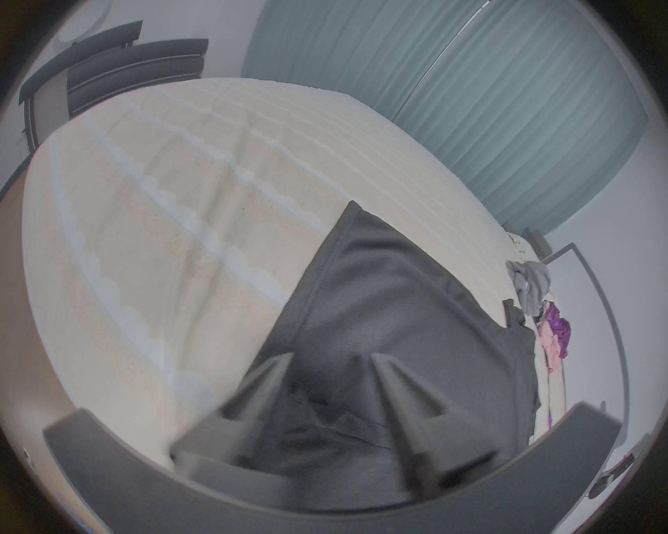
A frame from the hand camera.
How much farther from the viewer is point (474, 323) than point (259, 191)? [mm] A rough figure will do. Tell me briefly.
I'd say 37 mm.
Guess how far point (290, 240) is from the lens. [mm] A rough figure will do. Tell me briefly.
144 mm from the camera.
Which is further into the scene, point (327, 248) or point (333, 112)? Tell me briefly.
I'd go with point (333, 112).
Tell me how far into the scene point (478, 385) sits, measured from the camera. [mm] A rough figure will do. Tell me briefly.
Somewhere near 151 mm.
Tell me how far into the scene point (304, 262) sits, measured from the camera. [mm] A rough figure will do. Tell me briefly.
Roughly 140 mm from the viewpoint.
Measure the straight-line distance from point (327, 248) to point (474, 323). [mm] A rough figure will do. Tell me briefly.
My estimate is 210 mm.
